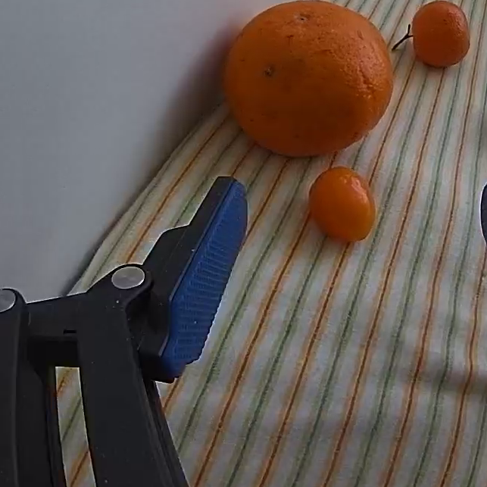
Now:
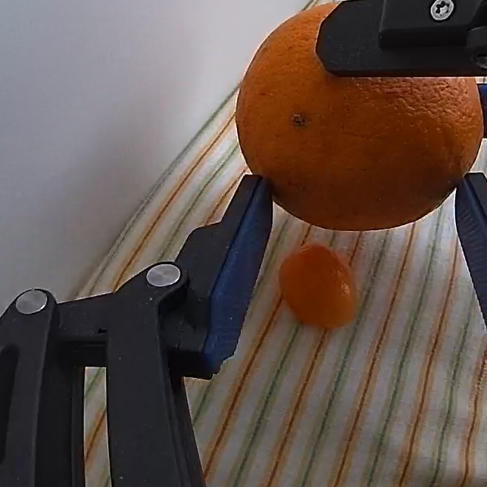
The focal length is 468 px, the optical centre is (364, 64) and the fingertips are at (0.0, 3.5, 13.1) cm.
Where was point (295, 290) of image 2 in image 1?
[326, 202]
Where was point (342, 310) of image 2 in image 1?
[365, 222]
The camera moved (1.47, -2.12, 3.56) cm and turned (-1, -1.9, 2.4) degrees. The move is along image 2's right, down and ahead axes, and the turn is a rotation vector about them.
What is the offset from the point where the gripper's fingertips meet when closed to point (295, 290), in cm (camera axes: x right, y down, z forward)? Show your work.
Same point in image 1: (326, 202)
Lens distortion: too large to triangulate
Estimated depth: about 13.1 cm
Right of the camera: about -2.1 cm
Down from the camera: about 7.0 cm
From the fingertips = (right, down, depth) - fingertips = (-2.1, 7.0, 13.1) - (0.0, 3.5, 13.1) = (-2.1, 3.5, 0.0) cm
If I closed now, would that point be between the fingertips? no
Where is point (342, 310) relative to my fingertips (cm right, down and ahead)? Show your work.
Same point in image 1: (365, 222)
Lens distortion: too large to triangulate
Estimated depth: about 13.2 cm
Right of the camera: about -0.7 cm
Down from the camera: about 7.7 cm
From the fingertips = (right, down, depth) - fingertips = (-0.7, 7.7, 13.2) - (0.0, 3.5, 13.1) = (-0.7, 4.2, 0.1) cm
If I closed now, would that point be between the fingertips? no
